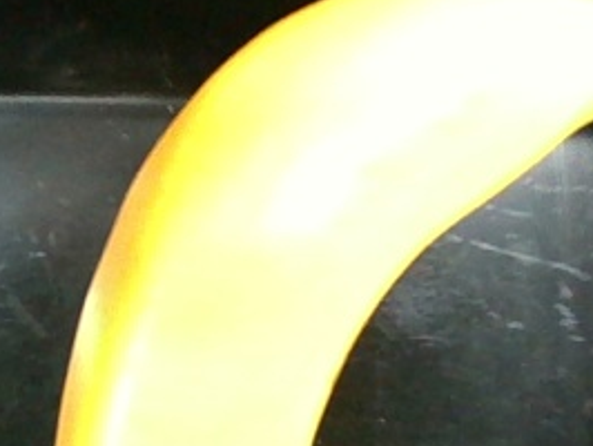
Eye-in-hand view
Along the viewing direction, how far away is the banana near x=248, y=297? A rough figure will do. 11cm
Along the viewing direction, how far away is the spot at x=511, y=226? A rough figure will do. 24cm
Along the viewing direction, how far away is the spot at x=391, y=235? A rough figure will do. 11cm
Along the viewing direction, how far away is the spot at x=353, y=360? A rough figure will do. 23cm
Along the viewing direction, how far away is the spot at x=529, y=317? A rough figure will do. 24cm
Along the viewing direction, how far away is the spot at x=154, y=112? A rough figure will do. 22cm
